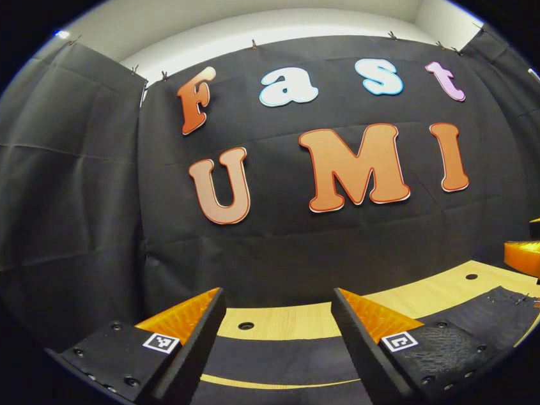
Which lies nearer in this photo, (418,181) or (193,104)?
(418,181)

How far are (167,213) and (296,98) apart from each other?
88.1 cm

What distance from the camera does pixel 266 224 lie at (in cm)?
85.3

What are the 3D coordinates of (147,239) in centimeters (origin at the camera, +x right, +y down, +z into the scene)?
(-65.9, 22.2, 94.0)

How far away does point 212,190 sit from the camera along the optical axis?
915mm

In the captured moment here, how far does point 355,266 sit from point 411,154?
54.8 cm

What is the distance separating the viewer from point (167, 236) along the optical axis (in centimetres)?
94.2

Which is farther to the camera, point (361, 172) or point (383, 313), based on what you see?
point (361, 172)

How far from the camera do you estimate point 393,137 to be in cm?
64.9

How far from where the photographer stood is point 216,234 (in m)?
0.919

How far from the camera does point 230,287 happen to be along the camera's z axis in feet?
2.891

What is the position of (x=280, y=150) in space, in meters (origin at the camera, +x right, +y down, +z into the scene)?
(0.042, -0.247, 0.828)

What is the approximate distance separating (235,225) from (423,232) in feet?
2.578

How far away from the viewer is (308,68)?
779 mm

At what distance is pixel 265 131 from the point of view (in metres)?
0.854

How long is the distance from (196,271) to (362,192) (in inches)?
33.91
